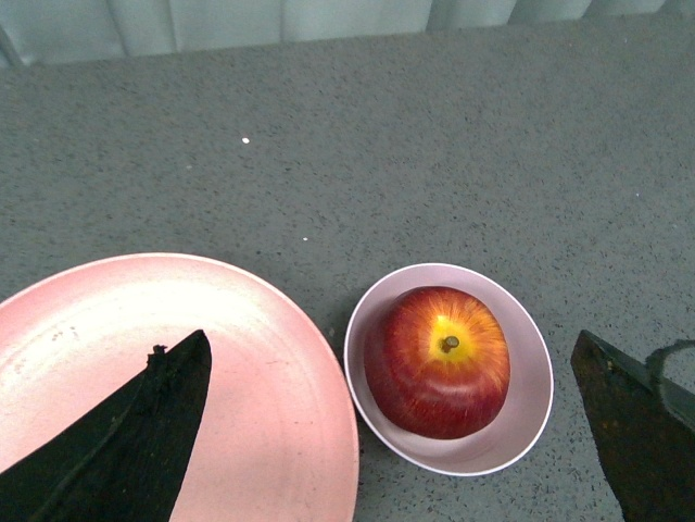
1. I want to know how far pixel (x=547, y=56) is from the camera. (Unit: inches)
19.7 in
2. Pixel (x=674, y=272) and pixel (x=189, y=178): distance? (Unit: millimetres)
404 mm
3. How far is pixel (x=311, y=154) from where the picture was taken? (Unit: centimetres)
36.5 cm
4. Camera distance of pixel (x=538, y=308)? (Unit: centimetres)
32.3 cm
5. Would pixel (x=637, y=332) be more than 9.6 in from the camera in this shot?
yes
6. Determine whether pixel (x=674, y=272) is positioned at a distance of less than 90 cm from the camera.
yes
